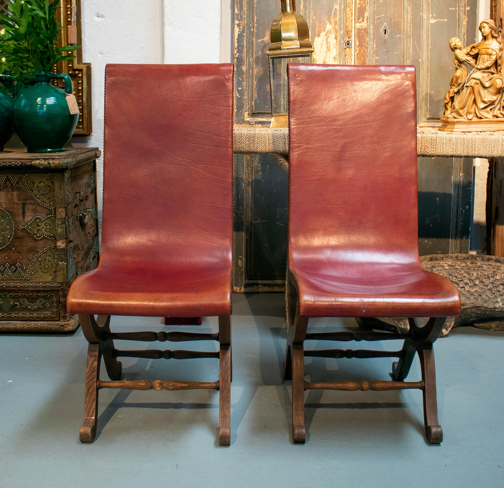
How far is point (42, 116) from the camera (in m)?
2.34
